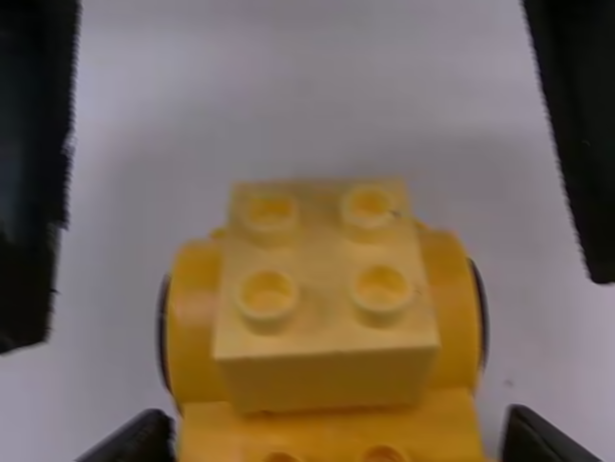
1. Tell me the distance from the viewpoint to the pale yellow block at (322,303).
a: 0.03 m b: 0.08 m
b
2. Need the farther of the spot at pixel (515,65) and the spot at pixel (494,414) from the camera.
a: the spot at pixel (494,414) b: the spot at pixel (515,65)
b
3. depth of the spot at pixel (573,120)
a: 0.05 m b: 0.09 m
b
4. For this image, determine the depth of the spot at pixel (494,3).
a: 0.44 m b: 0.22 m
b
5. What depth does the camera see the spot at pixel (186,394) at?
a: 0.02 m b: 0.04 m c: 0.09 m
c
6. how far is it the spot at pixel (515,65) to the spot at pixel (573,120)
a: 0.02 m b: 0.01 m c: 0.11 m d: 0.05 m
c
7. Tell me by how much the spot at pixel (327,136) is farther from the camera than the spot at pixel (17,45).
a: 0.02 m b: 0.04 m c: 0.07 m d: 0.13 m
c
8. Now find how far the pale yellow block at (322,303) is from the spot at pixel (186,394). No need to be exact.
0.03 m.
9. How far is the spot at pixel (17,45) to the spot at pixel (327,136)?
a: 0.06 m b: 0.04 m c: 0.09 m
c
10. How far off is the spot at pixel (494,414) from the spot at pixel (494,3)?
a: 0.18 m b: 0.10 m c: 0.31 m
a
